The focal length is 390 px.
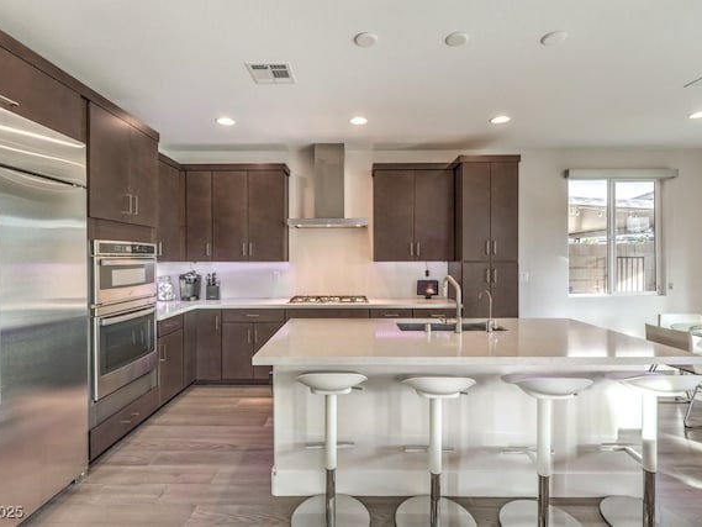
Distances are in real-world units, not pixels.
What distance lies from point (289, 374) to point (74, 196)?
167 cm

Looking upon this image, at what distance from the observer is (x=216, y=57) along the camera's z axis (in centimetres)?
253

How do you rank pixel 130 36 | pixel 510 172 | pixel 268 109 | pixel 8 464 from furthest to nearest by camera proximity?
pixel 510 172
pixel 268 109
pixel 130 36
pixel 8 464

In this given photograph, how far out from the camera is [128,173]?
116 inches

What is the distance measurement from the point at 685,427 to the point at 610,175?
9.53 ft

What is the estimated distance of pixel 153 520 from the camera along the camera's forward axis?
2.09 m

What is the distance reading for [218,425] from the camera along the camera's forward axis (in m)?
3.27

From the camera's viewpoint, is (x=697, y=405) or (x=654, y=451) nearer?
(x=654, y=451)

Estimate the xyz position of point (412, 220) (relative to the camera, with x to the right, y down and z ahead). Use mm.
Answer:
(730, -511, 4561)

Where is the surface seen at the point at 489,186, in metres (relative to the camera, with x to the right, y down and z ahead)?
(1.51, -0.84, 4.22)

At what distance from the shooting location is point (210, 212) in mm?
4514

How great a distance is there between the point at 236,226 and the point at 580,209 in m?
4.27

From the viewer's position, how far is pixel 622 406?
7.57ft

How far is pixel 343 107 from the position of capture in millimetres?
3400

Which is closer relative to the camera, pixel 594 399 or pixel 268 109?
pixel 594 399

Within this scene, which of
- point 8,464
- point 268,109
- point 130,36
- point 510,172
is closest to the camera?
point 8,464

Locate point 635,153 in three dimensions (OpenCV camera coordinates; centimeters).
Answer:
(353, -136, 479)

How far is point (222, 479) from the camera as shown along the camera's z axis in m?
2.46

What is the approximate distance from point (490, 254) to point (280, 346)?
294 centimetres

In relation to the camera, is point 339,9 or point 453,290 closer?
point 339,9

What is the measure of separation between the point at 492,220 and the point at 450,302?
3.33 feet

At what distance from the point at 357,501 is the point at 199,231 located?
3428 mm

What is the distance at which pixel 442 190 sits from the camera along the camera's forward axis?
4.52 meters
